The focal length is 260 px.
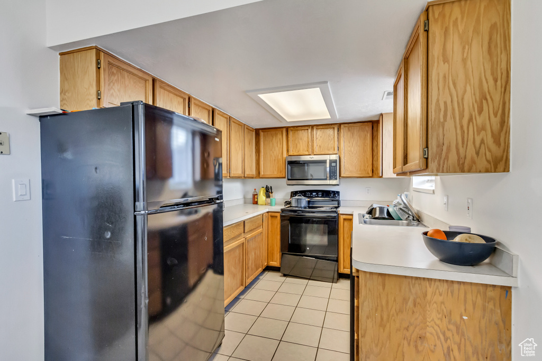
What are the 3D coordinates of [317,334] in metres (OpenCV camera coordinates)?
(0.38, 1.24, 2.13)

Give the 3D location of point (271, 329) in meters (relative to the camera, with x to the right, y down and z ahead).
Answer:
(0.00, 1.24, 2.20)

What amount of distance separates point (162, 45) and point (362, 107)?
6.75ft

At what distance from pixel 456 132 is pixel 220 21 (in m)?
1.23

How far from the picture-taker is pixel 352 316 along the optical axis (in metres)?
1.61

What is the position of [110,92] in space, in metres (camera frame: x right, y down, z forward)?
(-0.98, -0.54, 1.61)

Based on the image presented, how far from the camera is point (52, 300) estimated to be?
1475 millimetres

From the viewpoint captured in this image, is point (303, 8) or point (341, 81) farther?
point (341, 81)

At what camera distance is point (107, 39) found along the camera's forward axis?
146 cm

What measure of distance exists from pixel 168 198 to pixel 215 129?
0.69 metres

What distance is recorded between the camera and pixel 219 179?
1959 mm

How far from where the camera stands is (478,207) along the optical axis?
4.54 ft

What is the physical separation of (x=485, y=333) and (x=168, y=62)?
220cm

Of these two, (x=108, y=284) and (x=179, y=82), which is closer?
(x=108, y=284)

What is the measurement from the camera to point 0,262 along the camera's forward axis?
1310 millimetres

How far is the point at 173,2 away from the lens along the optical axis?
128 cm

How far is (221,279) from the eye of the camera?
1.98 m

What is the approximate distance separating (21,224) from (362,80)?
2.35m

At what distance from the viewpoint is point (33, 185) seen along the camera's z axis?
1.44 metres

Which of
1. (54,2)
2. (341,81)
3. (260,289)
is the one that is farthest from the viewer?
(260,289)

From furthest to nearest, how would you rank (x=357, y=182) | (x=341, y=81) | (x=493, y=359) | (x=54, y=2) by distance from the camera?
1. (x=357, y=182)
2. (x=341, y=81)
3. (x=54, y=2)
4. (x=493, y=359)

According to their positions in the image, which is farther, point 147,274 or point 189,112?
point 189,112

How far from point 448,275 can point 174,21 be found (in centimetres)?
172
